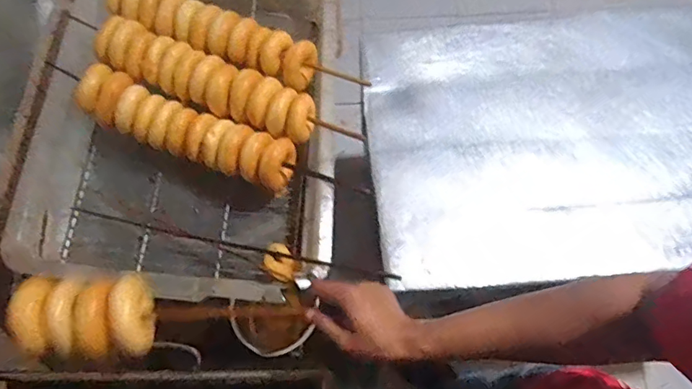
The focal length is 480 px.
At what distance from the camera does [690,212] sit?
0.84m

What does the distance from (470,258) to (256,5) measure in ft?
2.15

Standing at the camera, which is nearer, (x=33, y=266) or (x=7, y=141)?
(x=33, y=266)

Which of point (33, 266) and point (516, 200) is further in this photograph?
point (516, 200)

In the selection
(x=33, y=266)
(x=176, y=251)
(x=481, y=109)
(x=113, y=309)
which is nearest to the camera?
(x=113, y=309)

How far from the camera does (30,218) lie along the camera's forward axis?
750 mm

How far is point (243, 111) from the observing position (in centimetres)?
81.7

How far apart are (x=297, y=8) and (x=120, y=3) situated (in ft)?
1.08

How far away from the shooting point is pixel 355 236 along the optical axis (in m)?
1.28

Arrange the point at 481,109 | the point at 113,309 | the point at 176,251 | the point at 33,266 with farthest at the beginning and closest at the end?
the point at 481,109
the point at 176,251
the point at 33,266
the point at 113,309

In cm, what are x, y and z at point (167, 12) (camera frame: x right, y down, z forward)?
(-32.1, -32.8, 87.1)

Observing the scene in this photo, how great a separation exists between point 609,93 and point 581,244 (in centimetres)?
31.1

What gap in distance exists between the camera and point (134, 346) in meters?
0.56

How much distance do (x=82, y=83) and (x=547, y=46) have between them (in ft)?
2.94

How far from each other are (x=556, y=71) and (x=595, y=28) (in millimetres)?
208

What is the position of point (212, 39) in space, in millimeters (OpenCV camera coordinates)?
(-237, -275, 856)

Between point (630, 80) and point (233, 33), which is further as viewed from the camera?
point (630, 80)

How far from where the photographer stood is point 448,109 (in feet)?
3.15

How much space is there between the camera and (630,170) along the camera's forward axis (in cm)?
88.3

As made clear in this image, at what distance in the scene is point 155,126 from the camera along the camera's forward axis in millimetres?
810

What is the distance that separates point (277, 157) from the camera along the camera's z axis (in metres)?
0.79

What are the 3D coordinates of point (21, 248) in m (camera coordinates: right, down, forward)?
(-0.482, 0.080, 0.719)

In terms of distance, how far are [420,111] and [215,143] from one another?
41.1cm
